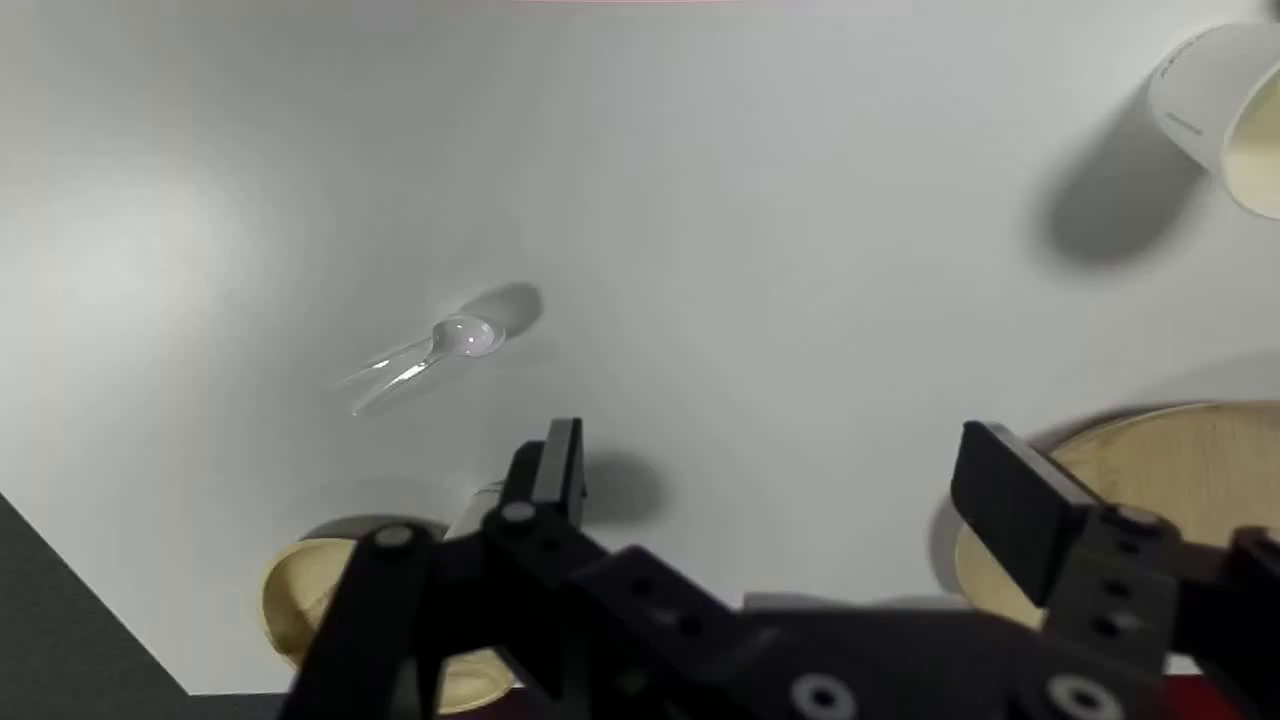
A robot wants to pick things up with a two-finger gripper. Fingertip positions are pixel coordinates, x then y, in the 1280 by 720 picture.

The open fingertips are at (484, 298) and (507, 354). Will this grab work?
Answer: Yes

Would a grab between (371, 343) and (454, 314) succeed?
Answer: No

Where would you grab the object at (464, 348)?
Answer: [[443, 297], [476, 367]]

